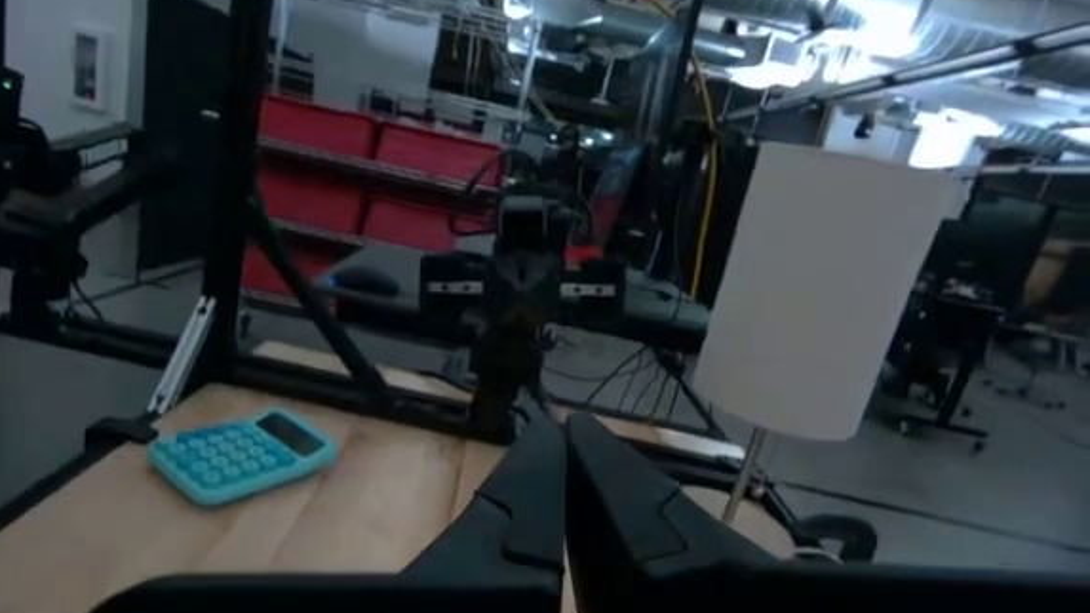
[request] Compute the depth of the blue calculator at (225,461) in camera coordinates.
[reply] 56.4 centimeters.
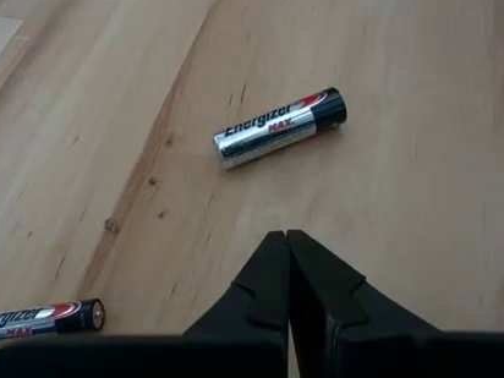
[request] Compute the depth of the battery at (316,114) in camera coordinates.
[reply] 14.4 centimeters.
